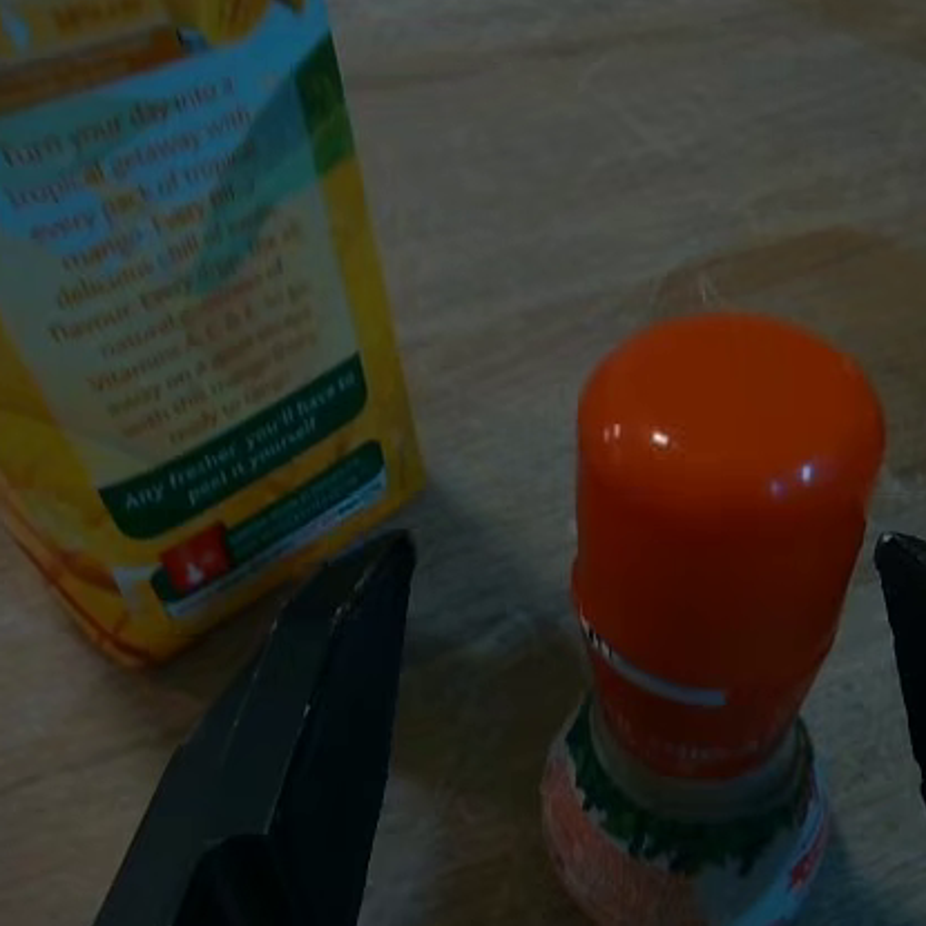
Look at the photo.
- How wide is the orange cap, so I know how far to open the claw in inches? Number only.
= 1.0
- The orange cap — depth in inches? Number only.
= 3.0
